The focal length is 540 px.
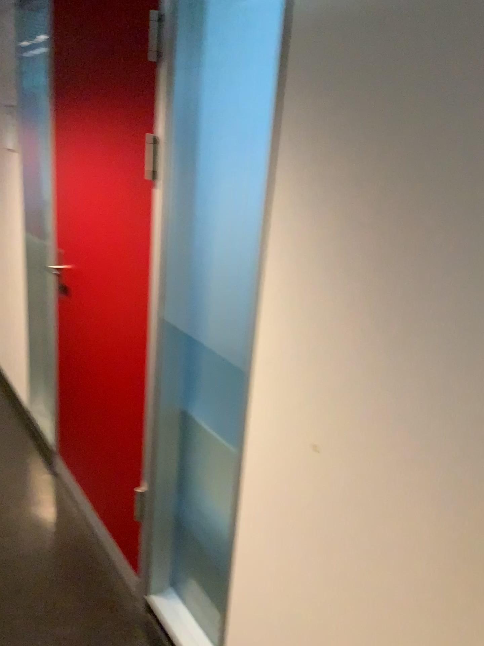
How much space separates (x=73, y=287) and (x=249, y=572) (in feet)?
4.32

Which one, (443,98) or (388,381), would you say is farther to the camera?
(388,381)

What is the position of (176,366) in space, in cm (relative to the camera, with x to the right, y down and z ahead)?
(-20, 15, 164)

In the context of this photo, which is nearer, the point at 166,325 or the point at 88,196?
the point at 166,325

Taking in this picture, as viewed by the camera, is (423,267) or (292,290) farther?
(292,290)

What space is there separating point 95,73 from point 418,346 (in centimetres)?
155

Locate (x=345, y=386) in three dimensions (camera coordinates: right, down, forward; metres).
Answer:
(0.19, 0.13, 1.00)

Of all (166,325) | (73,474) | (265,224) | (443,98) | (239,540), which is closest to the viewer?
(443,98)

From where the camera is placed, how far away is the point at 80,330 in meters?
2.14

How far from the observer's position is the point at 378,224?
0.90 meters

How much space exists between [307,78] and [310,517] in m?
0.85

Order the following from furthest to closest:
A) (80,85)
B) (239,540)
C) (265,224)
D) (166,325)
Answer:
(80,85) > (166,325) > (239,540) > (265,224)

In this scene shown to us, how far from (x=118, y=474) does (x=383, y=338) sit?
1.37m

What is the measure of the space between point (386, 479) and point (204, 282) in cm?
79

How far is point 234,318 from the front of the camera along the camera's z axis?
4.75ft

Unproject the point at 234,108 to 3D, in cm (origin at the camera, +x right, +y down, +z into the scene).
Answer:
(-2, -50, 130)

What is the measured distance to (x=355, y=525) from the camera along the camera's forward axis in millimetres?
1009

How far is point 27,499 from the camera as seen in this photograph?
2.43 meters

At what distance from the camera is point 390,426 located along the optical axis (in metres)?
0.91

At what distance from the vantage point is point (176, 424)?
5.57 ft

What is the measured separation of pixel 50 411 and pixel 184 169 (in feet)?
5.32

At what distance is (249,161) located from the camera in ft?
3.79

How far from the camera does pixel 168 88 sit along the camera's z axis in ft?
4.90
